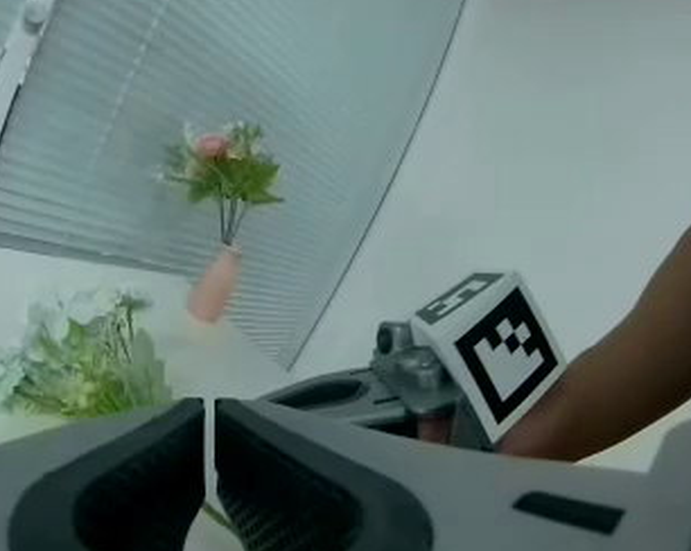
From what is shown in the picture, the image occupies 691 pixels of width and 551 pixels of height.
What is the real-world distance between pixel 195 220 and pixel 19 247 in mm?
331

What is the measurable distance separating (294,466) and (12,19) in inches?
21.32

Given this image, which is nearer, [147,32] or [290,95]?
[147,32]

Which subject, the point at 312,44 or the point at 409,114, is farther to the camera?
the point at 409,114

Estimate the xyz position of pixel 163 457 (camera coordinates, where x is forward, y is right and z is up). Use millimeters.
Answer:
(75, -43, -49)

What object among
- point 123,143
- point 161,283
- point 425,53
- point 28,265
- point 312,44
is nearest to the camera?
point 28,265

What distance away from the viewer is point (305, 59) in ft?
2.12

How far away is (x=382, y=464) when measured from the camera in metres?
0.08

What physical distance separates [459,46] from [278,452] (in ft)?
4.58

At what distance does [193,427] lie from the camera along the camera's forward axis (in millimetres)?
91

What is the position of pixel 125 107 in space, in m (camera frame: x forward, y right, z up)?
(0.401, -0.318, 0.260)

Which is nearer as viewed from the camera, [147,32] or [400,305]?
[147,32]

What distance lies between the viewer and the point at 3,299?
254mm

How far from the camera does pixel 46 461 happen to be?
0.05 metres

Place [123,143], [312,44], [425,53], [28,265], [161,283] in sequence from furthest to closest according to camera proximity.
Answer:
[425,53] → [312,44] → [161,283] → [123,143] → [28,265]

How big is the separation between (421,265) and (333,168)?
1.417ft

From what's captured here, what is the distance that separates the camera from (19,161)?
304 mm

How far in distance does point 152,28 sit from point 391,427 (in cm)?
57.4

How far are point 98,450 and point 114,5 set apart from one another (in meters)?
0.55

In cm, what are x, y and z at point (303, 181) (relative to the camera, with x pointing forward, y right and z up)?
(81.0, -9.3, 22.5)

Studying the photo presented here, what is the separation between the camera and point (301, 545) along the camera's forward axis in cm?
7.5

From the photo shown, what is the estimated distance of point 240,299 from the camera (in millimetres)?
824

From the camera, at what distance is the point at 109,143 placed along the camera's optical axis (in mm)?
407
